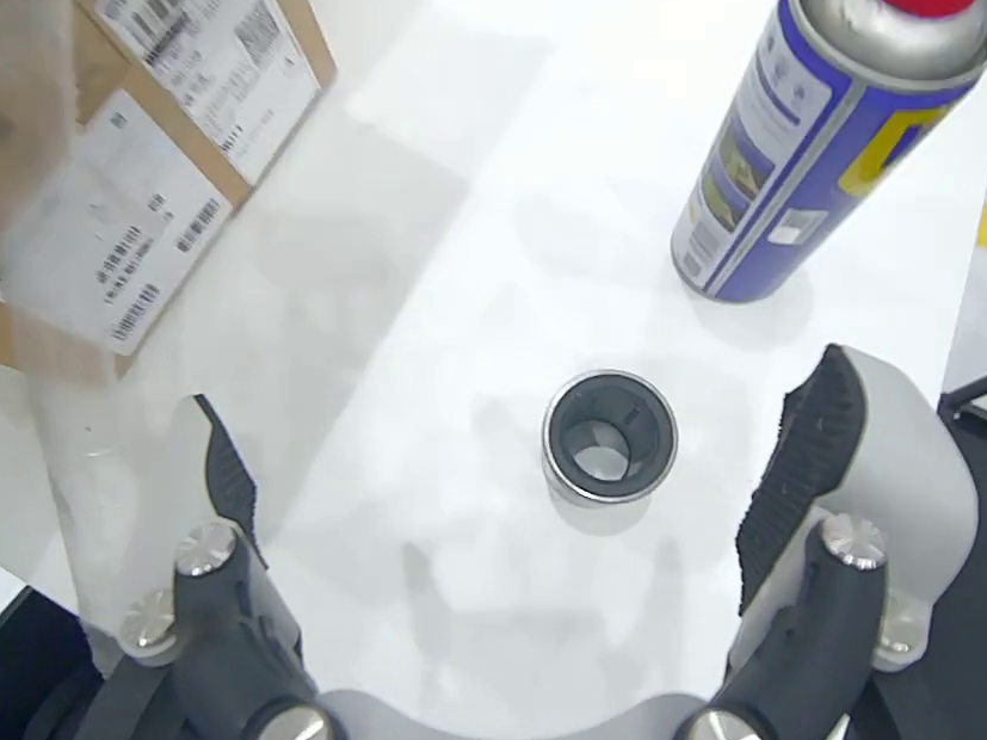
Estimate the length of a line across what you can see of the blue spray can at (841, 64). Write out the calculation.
True size ≈ 6.2 cm
Opposite edges: (777, 1), (922, 143)
Apparent size = √((922 − 777)² + (143 − 1)²) = 203 px
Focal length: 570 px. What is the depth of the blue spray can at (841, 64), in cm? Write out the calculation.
Distance from the camera = focal length × true size ÷ apparent size = 570 × 6.2 ÷ 203 = 17.4 cm
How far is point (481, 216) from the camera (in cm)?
31.8
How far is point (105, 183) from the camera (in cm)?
23.6
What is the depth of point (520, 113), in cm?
33.5
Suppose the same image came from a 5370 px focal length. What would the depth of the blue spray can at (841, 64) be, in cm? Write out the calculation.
Distance from the camera = focal length × true size ÷ apparent size = 5370 × 6.2 ÷ 203 = 164.0 cm
